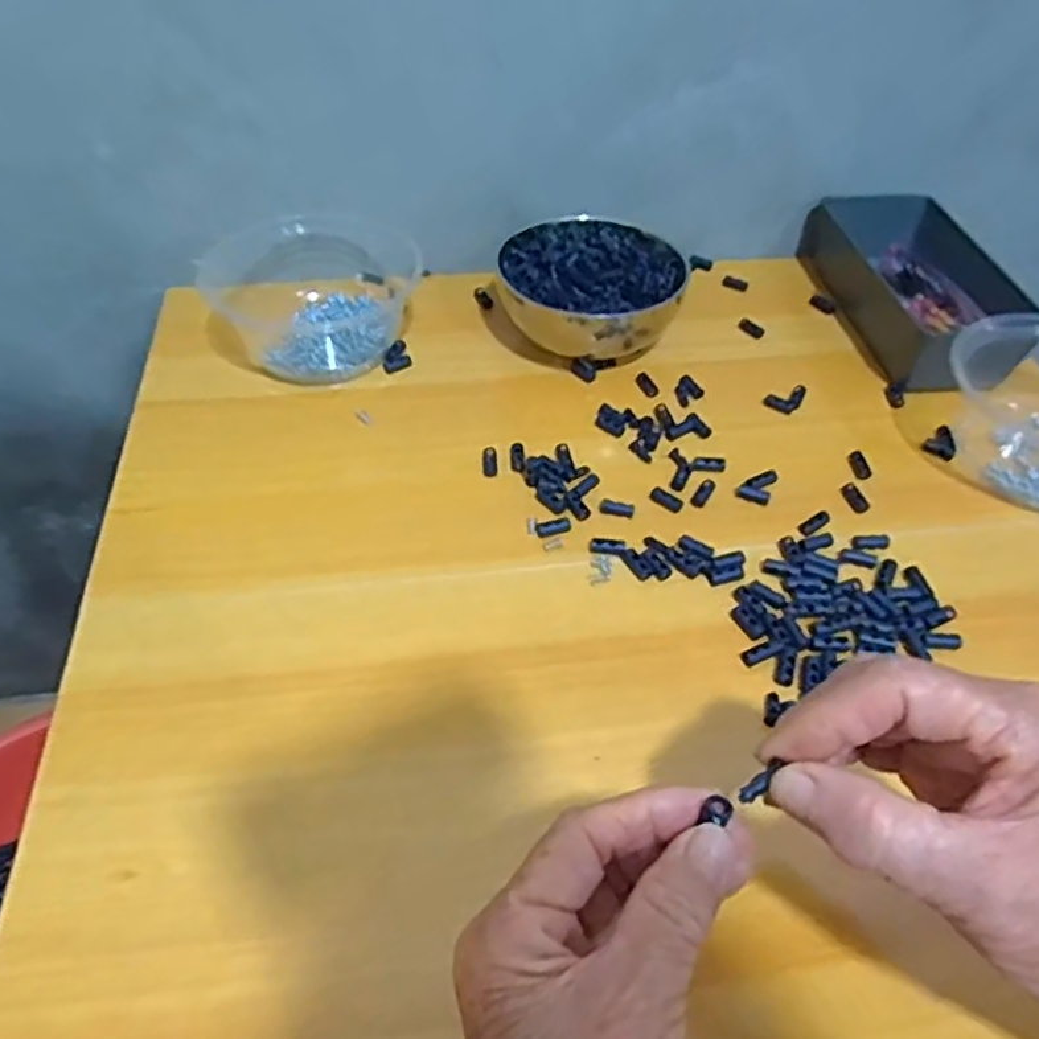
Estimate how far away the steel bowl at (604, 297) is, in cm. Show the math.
Edge pixels: (496, 284), (688, 284)
Physical size: about 13.1 cm
Apparent size = 688 - 496 = 192 px
Focal length: about 840 px
Distance from the camera = focal length * physical size / apparent size = 840 * 13.1 / 192 = 57.3 cm
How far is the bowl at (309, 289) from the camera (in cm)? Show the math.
Edge pixels: (196, 276), (421, 276)
Physical size: about 15.1 cm
Apparent size = 421 - 196 = 225 px
Distance from the camera = focal length * physical size / apparent size = 840 * 15.1 / 225 = 56.4 cm
